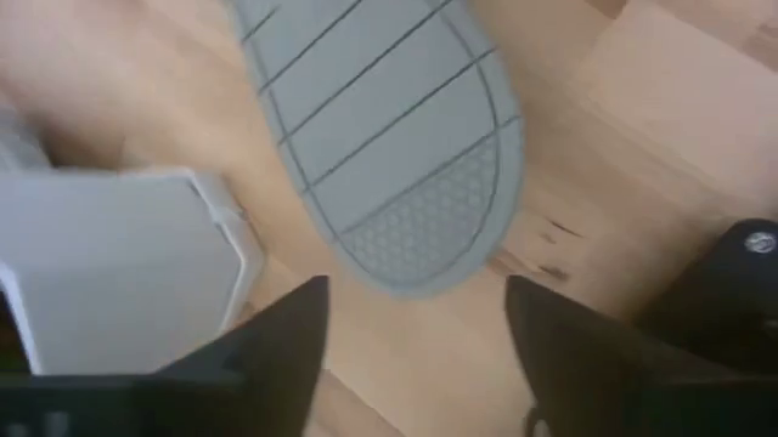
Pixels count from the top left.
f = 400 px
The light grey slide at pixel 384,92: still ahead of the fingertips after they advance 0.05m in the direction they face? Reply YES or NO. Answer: YES
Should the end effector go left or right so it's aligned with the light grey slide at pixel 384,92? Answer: left
